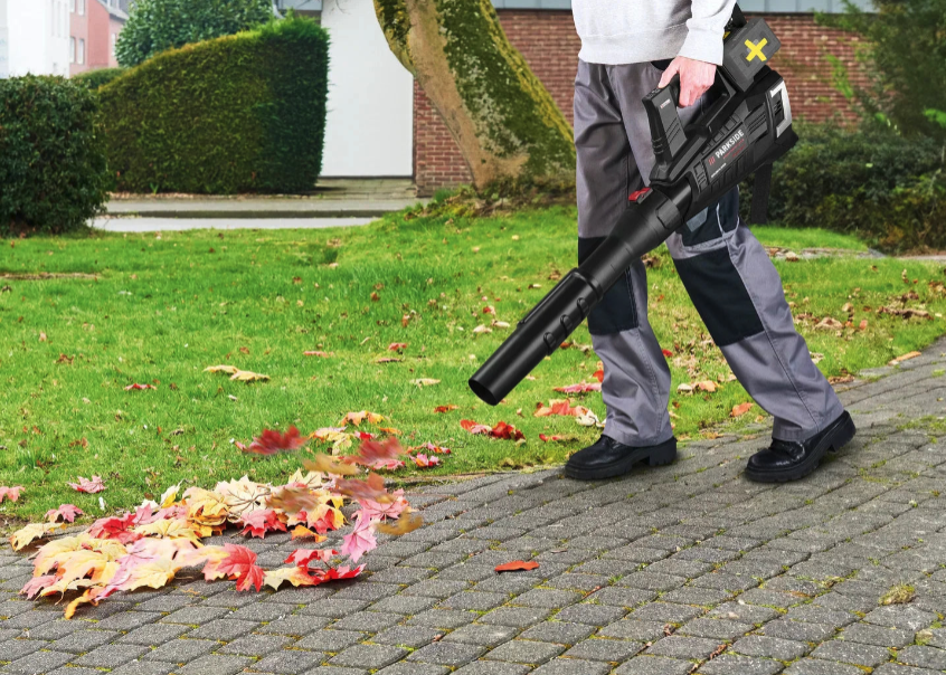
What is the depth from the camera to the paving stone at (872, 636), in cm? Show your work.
Edges: (843, 630), (912, 641)
True span across the view ≈ 15.4 cm
Span in pixels = √((912 - 843)² + (641 - 630)²) = 70 px
Focal length ≈ 1140 px
Distance = focal length · true span / span in pixels = 1140 · 15.4 / 70 = 250.8 cm
